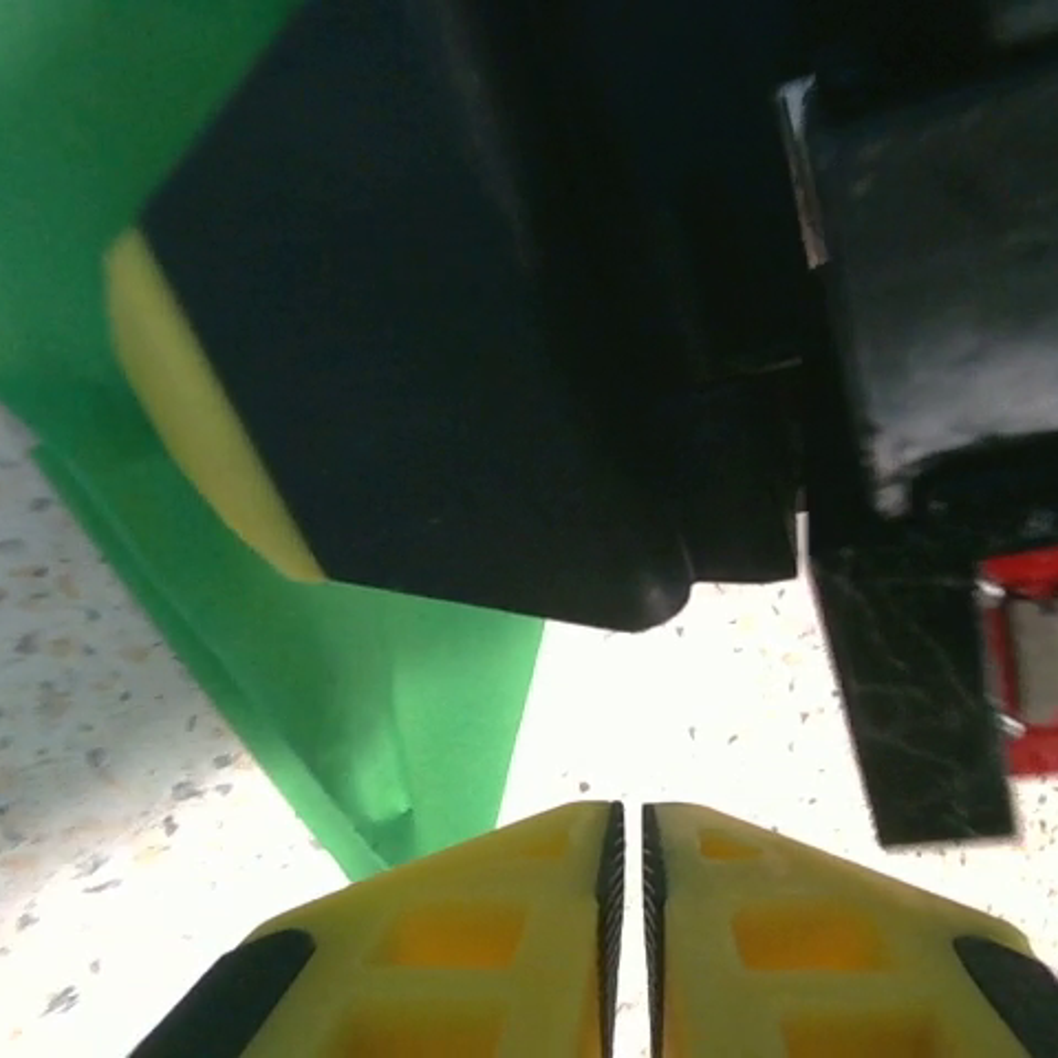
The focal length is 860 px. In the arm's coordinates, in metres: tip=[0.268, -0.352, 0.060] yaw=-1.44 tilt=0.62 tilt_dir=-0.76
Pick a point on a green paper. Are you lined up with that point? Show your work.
Green paper: pixel (373, 699)
Spot straight below the gripper: (489, 719)
Gap right in the image ≈ -0.018 m
Gap up in the image ≈ 0.006 m
Image right, in the arm's axes = (cos(yaw), sin(yaw)) = (cos(-1.44), sin(-1.44)) = (0.130, -0.991)
Image up, in the arm's axes = (-sin(yaw), cos(yaw)) = (0.991, 0.130)
Move = gap right · image right + gap up · image up = -0.018 · (0.130, -0.991) + 0.006 · (0.991, 0.130) = (0.004, 0.019) m
Goal = tip + move = (0.268, -0.352) + (0.004, 0.019) = (0.272, -0.333) m
Length of the move = √(0.004² + 0.019²) = 0.019 m
Lined up (within 0.02 m)? 0.019 < 0.02, so yes
